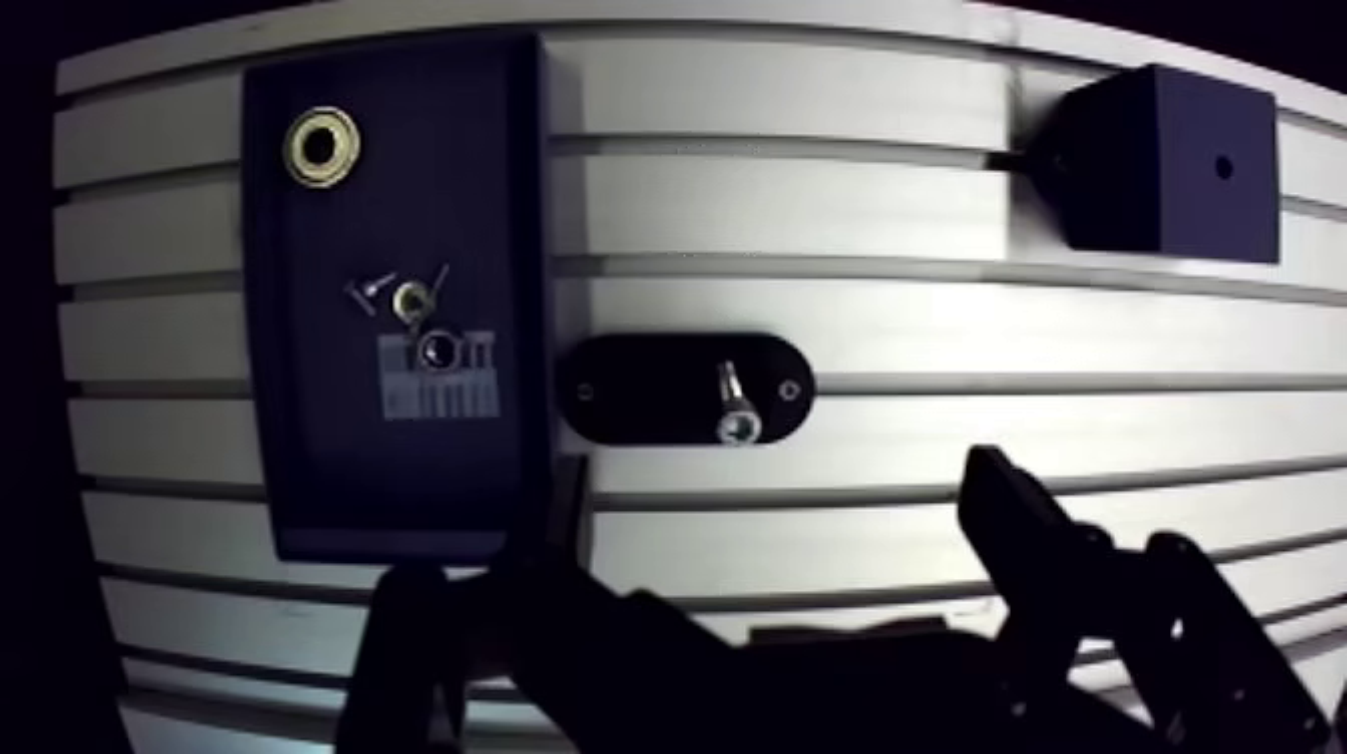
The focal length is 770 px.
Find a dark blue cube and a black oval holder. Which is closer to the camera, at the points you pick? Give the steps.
Dark blue cube: at (1153, 149), depth: about 23.6 cm
Black oval holder: at (622, 392), depth: about 30.6 cm
Compare the depths: 23.6 < 30.6
Answer: dark blue cube
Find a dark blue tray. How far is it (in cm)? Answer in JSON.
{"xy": [482, 241], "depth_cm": 30.3}
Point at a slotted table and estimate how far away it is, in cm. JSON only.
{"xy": [903, 261], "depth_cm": 31.7}
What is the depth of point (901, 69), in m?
0.297
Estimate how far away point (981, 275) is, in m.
0.318
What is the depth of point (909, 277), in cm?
31.7
